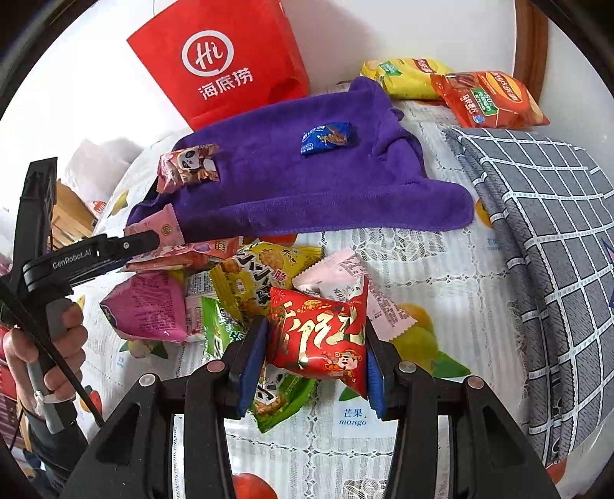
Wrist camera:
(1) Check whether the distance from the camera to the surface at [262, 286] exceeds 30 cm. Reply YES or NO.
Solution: NO
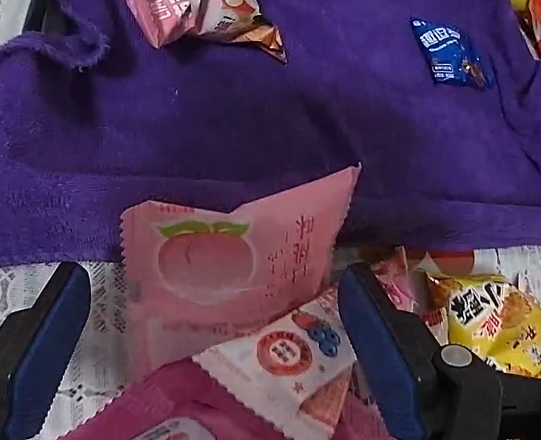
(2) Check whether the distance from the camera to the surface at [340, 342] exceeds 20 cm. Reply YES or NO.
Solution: NO
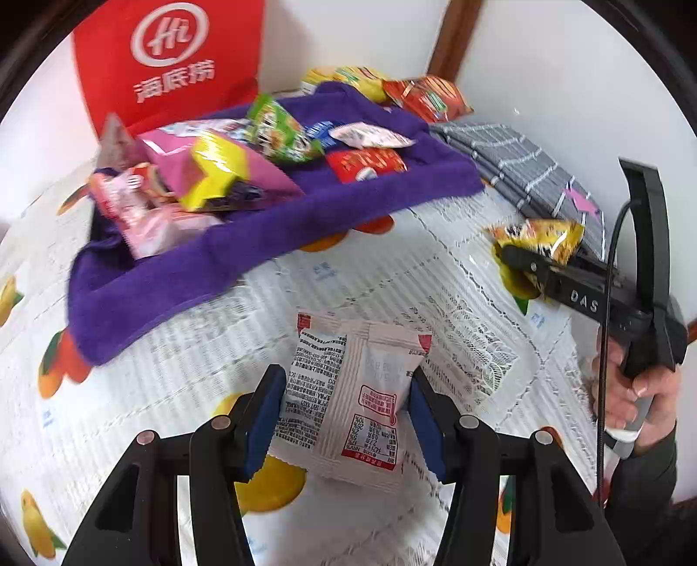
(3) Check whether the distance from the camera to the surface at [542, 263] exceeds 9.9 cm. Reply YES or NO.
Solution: YES
